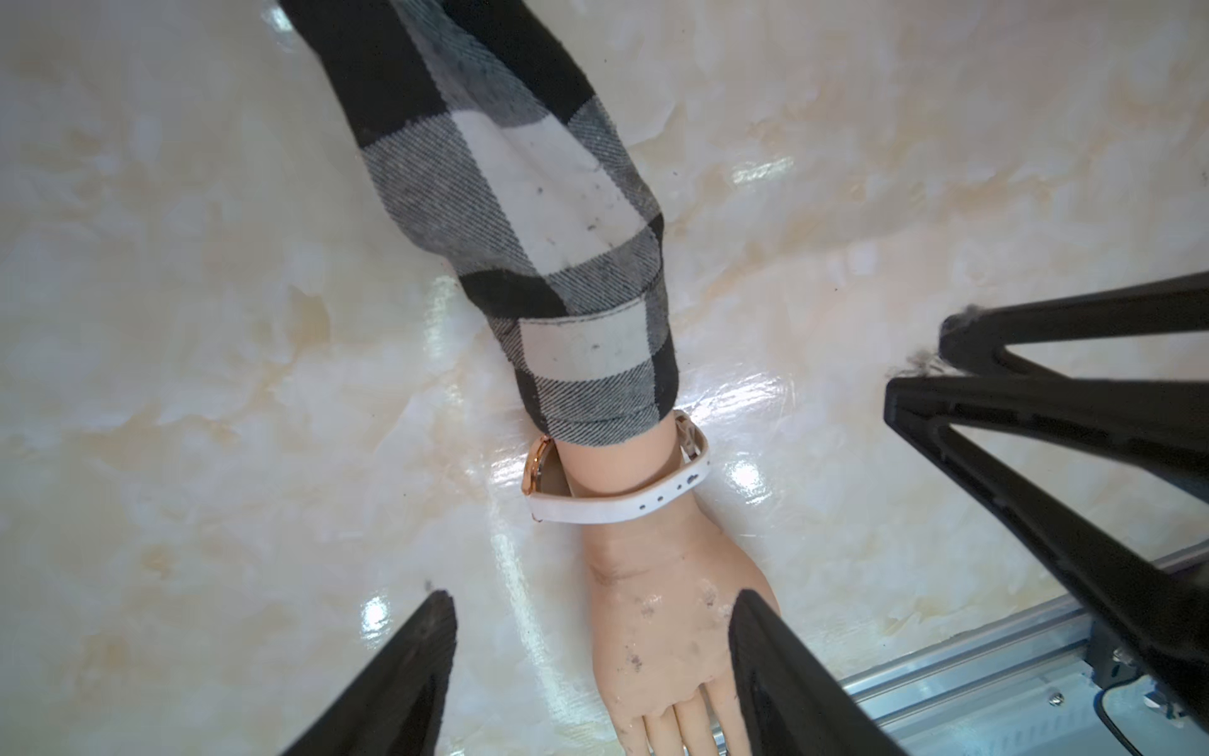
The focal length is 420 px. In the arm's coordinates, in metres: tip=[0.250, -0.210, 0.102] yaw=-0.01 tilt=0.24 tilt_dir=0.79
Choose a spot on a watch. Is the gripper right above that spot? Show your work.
Watch: pixel (543, 484)
Going straight down, the gripper lands at: (573, 482)
Offset right in the picture ≈ -0.010 m
Offset up in the picture ≈ -0.007 m
Picture right, in the arm's axes = (cos(yaw), sin(yaw)) = (cos(-0.01), sin(-0.01)) = (1.000, -0.010)
Picture up, in the arm's axes = (-sin(yaw), cos(yaw)) = (0.010, 1.000)
Move = offset right × picture right + offset up × picture up = -0.010 × (1.000, -0.010) + (-0.007) × (0.010, 1.000) = (-0.010, -0.007) m
New position = tip + move = (0.250, -0.210) + (-0.010, -0.007) = (0.240, -0.217) m
Distance to move = √((-0.010)² + (-0.007)²) = 0.012 m
Lined up (within 0.02 m)? 0.012 < 0.02, so yes
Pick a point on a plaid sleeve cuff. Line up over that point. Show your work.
Plaid sleeve cuff: pixel (510, 184)
Going straight down, the gripper lands at: (573, 482)
Offset right in the picture ≈ -0.015 m
Offset up in the picture ≈ 0.086 m
Picture right, in the arm's axes = (cos(yaw), sin(yaw)) = (cos(-0.01), sin(-0.01)) = (1.000, -0.010)
Picture up, in the arm's axes = (-sin(yaw), cos(yaw)) = (0.010, 1.000)
Move = offset right × picture right + offset up × picture up = -0.015 × (1.000, -0.010) + 0.086 × (0.010, 1.000) = (-0.014, 0.086) m
New position = tip + move = (0.250, -0.210) + (-0.014, 0.086) = (0.236, -0.124) m
Distance to move = √((-0.014)² + 0.086²) = 0.087 m
Lined up before the move (within 0.02 m)? 0.087 ≥ 0.02, so no
